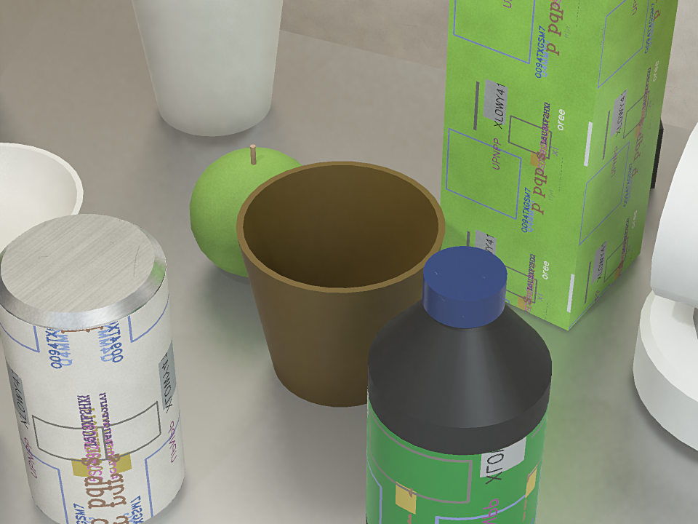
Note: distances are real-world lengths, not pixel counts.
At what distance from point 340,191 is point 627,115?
0.13 metres

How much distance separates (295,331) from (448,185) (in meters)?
0.12

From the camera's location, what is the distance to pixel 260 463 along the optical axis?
2.309ft

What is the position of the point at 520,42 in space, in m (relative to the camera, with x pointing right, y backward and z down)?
(0.073, -0.690, -0.093)

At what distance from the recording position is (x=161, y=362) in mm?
632

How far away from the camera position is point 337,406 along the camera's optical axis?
72.9 cm

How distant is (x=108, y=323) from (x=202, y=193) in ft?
0.59

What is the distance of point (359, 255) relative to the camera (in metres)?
0.76

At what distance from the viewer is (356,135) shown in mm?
888

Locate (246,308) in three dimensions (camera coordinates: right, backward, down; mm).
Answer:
(-49, -780, 22)

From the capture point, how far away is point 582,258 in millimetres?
745

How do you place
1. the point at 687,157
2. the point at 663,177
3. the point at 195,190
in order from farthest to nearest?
the point at 663,177 → the point at 195,190 → the point at 687,157

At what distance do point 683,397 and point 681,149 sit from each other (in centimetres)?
22.2

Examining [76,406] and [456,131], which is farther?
[456,131]

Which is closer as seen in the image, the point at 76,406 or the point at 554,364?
the point at 76,406

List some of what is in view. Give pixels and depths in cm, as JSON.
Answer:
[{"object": "cup", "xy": [334, 249], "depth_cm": 75.6}, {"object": "bottle", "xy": [456, 402], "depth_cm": 58.2}]

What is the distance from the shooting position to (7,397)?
2.409 feet

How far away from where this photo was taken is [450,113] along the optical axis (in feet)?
2.42
